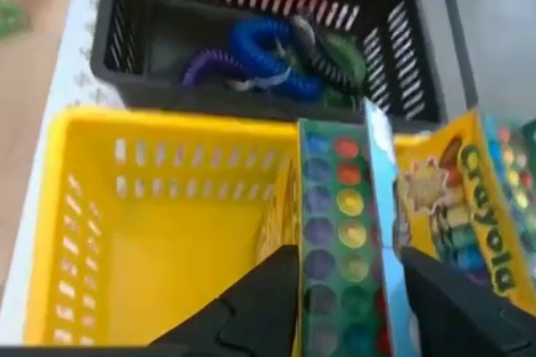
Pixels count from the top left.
> Would the tool's pointing direction hit within 1 inch of the yellow basket at x=146, y=234? (yes/no)
no
> Is the crayon box at x=467, y=219 sitting left or right of the fingertips?
right
> Report the depth value at the crayon box at x=467, y=219.
approximately 5.2 inches
> What depth would a depth sensor at the camera report for the yellow basket at x=146, y=234?
approximately 7.2 inches
